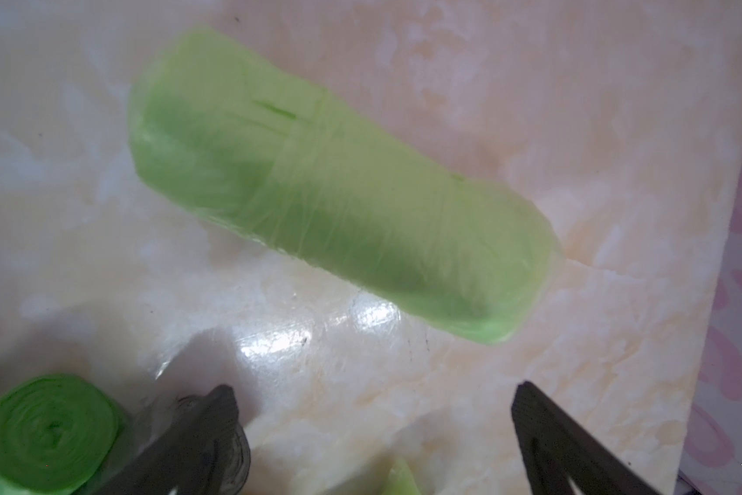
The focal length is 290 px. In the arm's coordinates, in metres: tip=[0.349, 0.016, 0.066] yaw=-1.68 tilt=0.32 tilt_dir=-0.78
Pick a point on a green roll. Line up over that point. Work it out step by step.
Green roll: pixel (35, 444)
Spot straight below the gripper: (349, 316)
Error right in the picture ≈ -0.113 m
Error up in the picture ≈ -0.018 m
Picture right, in the arm's axes = (cos(yaw), sin(yaw)) = (cos(-1.68), sin(-1.68)) = (-0.109, -0.994)
Picture up, in the arm's axes = (-sin(yaw), cos(yaw)) = (0.994, -0.109)
Move = error right × picture right + error up × picture up = -0.113 × (-0.109, -0.994) + (-0.018) × (0.994, -0.109) = (-0.006, 0.114) m
Target = tip + move = (0.349, 0.016) + (-0.006, 0.114) = (0.343, 0.130) m
Length of the move = √((-0.006)² + 0.114²) = 0.114 m
Already lined up (within 0.02 m)? 0.114 ≥ 0.02, so no
